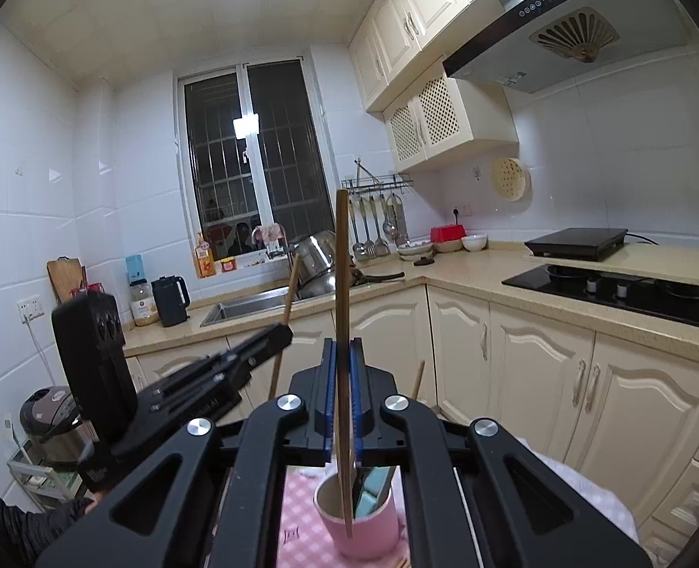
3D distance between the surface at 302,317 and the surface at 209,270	783 mm.
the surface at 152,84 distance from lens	1197 mm.
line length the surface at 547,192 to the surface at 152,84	2349 mm.
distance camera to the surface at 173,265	1433 mm.
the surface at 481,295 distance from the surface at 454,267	407 mm.
